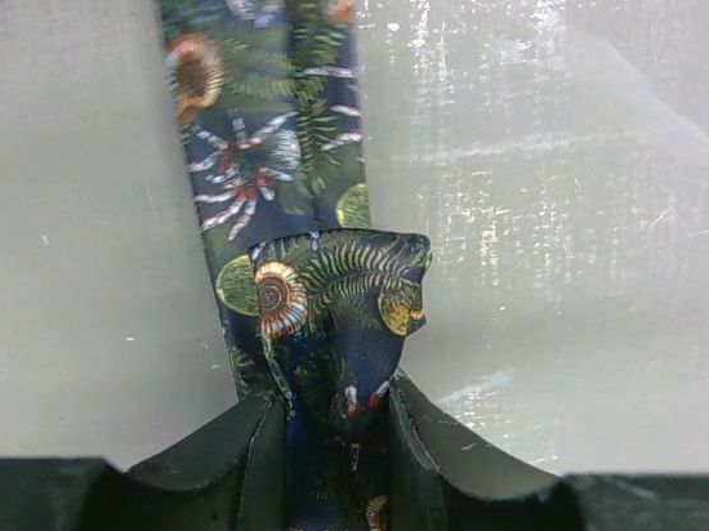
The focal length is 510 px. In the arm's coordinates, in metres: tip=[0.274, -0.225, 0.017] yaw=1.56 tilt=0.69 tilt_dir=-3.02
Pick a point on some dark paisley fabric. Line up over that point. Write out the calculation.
Dark paisley fabric: pixel (320, 290)
Going straight down, the gripper lands at: (337, 374)
Gap right in the picture ≈ 0.000 m
Gap up in the picture ≈ 0.029 m
Picture right, in the arm's axes = (cos(yaw), sin(yaw)) = (cos(1.56), sin(1.56)) = (0.011, 1.000)
Picture up, in the arm's axes = (-sin(yaw), cos(yaw)) = (-1.000, 0.011)
Move = gap right · picture right + gap up · picture up = 0.000 · (0.011, 1.000) + 0.029 · (-1.000, 0.011) = (-0.029, 0.000) m
Goal = tip + move = (0.274, -0.225) + (-0.029, 0.000) = (0.245, -0.225) m
Length of the move = √((-0.029)² + 0.000²) = 0.029 m
Lined up before the move (within 0.02 m)? 0.029 ≥ 0.02, so no
